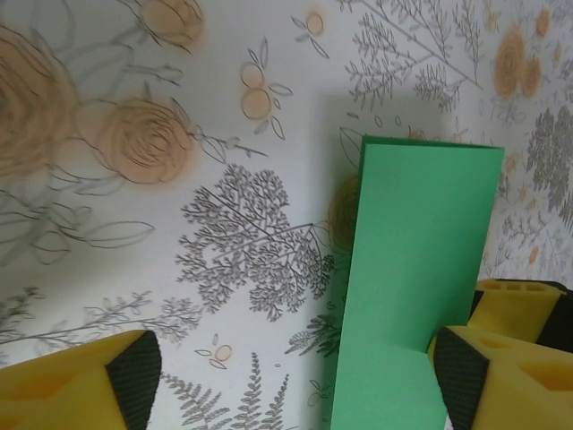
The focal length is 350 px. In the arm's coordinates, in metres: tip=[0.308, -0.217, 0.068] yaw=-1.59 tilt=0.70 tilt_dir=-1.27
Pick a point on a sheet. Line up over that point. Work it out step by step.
Sheet: at (416, 270)
Spot straight below the gripper: (208, 279)
Offset right in the picture: about 0.086 m
Offset up in the picture: about -0.008 m (as if seen from straight overhead; perspective puts the point's pixel above the landing spot)
Picture right, in the arm's axes = (cos(yaw), sin(yaw)) = (cos(-1.59), sin(-1.59)) = (-0.019, -1.000)
Picture up, in the arm's axes = (-sin(yaw), cos(yaw)) = (1.000, -0.019)
Move = offset right * picture right + offset up * picture up = 0.086 * (-0.019, -1.000) + (-0.008) * (1.000, -0.019) = (-0.010, -0.086) m
Goal = tip + move = (0.308, -0.217) + (-0.010, -0.086) = (0.298, -0.303) m
Distance to move = sqrt((-0.010)^2 + (-0.086)^2) = 0.087 m
Lined up to begin with (within 0.02 m)? 0.087 >= 0.02, so no
